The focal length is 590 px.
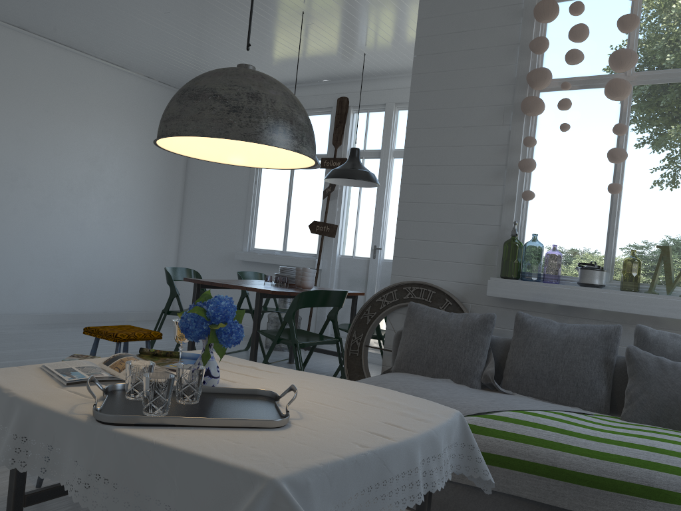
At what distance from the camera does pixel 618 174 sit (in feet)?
12.9

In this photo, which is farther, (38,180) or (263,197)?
(263,197)

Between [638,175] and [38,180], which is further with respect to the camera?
[38,180]

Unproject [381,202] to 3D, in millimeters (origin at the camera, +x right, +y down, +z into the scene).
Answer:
(524, -815, 7559)

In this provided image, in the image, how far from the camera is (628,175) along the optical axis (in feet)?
12.9

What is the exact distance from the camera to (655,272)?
368 cm

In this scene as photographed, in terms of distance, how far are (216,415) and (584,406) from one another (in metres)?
2.38

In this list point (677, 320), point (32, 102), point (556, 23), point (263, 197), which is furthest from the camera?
point (263, 197)

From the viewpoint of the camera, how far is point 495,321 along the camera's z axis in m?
3.79

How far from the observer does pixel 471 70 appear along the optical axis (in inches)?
177

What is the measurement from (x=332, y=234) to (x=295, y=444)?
6162 mm

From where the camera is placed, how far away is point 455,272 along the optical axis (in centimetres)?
449

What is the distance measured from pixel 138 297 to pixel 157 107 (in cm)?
293

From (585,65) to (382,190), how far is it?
3.68 metres

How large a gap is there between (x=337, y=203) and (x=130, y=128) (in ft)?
11.0

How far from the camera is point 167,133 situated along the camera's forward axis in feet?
6.51

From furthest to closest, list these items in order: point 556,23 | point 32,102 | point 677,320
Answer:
1. point 32,102
2. point 556,23
3. point 677,320

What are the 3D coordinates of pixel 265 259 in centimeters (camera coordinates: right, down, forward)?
(-107, -9, 839)

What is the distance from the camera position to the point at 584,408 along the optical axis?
337 cm

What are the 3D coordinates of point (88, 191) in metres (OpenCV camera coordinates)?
(-3.51, -1.04, 8.22)

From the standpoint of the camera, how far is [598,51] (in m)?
4.06

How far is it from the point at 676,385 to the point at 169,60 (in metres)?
7.15

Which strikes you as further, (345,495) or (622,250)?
(622,250)
